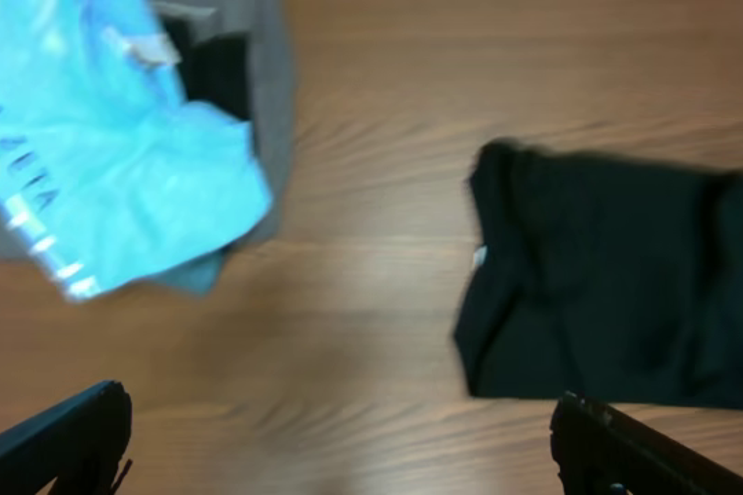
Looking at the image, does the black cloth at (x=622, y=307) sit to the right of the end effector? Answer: Yes.
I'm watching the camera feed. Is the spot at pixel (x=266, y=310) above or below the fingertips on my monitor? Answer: Above.
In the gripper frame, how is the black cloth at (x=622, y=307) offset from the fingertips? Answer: Right by 274 millimetres, down by 172 millimetres and forward by 296 millimetres.
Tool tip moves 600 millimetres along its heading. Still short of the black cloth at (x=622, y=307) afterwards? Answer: No.
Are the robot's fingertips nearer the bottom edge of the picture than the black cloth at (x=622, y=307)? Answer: Yes.
